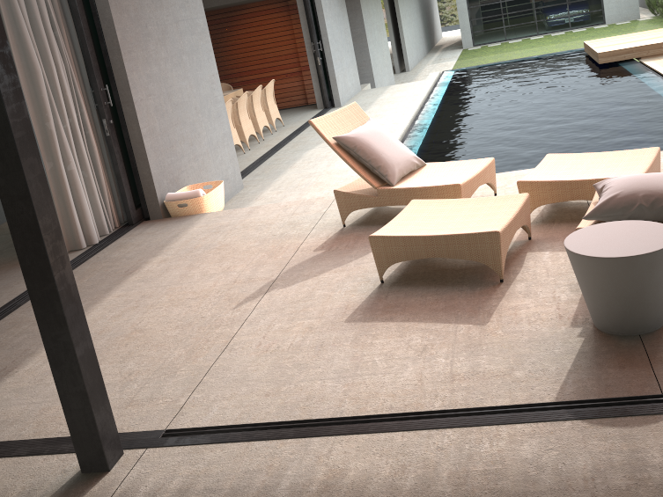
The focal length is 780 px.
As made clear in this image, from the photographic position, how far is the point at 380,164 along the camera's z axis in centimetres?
556

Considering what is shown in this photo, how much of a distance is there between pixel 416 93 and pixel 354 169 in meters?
9.53

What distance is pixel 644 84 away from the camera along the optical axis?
35.8ft

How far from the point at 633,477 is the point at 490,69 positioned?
14628mm

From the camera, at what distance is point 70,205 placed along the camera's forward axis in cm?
649

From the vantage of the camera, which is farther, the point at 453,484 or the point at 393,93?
the point at 393,93

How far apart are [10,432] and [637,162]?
3.89m

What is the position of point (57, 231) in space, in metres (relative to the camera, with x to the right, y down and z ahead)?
(-1.02, -0.06, 2.93)

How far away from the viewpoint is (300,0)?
14.4 meters

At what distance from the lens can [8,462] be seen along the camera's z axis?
11.0 feet

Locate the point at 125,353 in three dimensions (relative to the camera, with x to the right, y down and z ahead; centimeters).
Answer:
(-111, 56, 430)

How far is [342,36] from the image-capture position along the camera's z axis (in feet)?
51.9

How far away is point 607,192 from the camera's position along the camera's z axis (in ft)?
12.9

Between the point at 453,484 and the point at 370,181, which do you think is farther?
the point at 370,181

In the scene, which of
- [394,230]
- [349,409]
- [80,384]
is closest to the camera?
[80,384]

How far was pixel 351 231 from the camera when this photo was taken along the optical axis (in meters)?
5.64

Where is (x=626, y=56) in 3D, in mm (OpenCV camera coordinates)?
(5228, -3393, 13412)

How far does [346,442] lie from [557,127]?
23.3 feet

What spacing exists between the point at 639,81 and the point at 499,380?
945 cm

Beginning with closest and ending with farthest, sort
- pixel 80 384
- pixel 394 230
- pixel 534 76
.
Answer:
pixel 80 384
pixel 394 230
pixel 534 76

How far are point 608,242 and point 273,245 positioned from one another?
112 inches

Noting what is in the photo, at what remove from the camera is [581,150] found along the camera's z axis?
26.0ft
